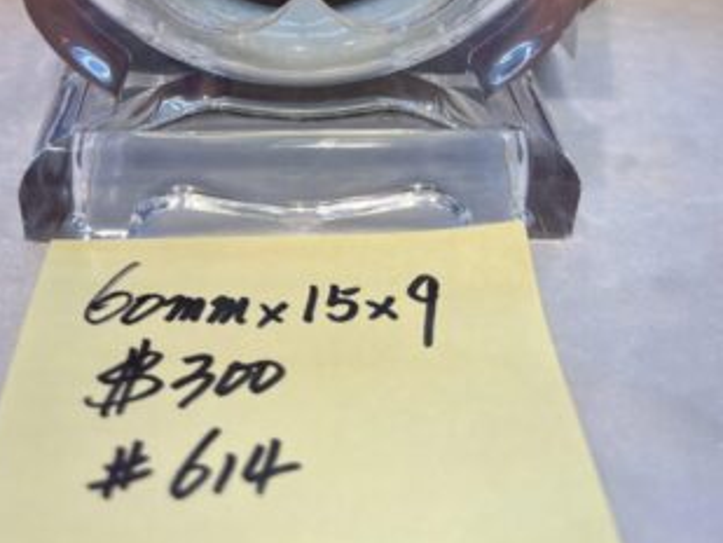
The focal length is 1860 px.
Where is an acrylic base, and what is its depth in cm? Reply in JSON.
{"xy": [293, 160], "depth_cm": 28.9}
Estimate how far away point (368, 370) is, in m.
0.264
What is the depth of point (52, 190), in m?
0.288
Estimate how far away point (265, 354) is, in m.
0.266
